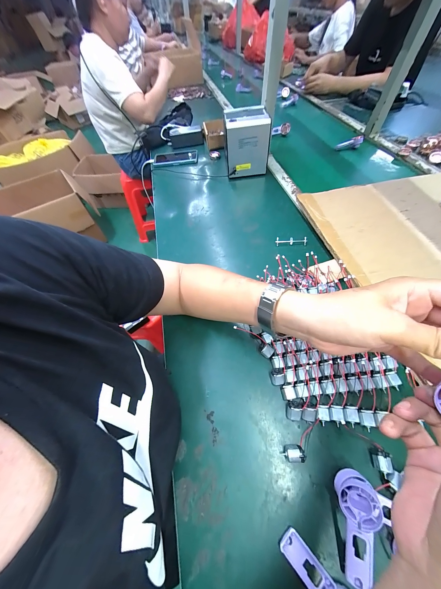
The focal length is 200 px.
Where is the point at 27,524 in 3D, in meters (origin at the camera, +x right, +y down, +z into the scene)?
(-0.124, 0.147, 0.129)

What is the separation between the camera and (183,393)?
1.093 feet

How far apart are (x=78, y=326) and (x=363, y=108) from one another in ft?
5.283

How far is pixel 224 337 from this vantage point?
376mm

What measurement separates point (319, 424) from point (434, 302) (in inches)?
8.77

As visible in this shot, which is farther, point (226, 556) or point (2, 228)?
point (226, 556)

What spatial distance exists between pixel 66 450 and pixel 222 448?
0.694 ft

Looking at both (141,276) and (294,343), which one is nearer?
(141,276)

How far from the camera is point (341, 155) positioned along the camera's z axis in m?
0.792

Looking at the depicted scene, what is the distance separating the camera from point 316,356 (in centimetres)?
33.3

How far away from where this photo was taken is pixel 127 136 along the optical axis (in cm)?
105.3

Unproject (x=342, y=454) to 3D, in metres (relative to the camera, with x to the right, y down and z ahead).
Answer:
(0.168, 0.221, 0.279)

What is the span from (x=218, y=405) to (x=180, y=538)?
15.0cm

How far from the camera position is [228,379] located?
0.341 metres

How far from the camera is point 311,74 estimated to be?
1134 mm

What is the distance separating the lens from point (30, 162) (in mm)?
1712

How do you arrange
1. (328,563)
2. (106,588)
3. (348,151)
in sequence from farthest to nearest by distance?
(348,151)
(328,563)
(106,588)

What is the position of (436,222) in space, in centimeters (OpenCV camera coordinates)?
(52.0, -17.3, 48.6)

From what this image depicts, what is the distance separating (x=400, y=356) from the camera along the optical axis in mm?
207

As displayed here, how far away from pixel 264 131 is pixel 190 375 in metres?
0.660

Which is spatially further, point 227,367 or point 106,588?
point 227,367

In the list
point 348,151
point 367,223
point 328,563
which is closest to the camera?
point 328,563

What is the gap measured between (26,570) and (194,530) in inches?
8.11
